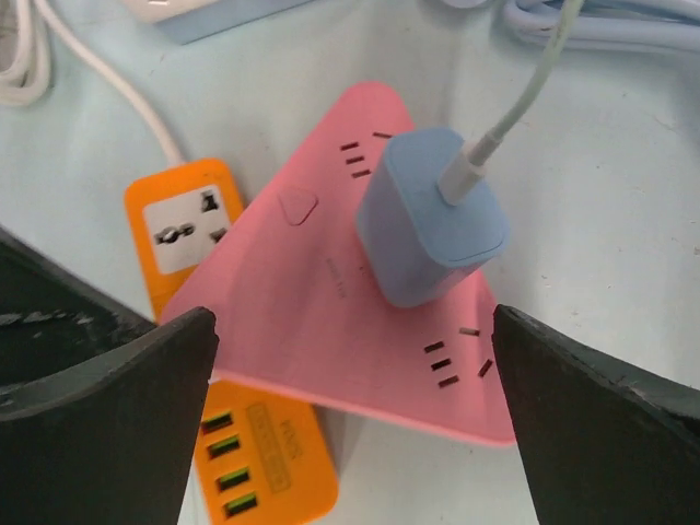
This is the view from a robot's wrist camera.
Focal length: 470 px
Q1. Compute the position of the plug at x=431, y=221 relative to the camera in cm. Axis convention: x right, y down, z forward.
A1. 2.1, -1.2, 12.9

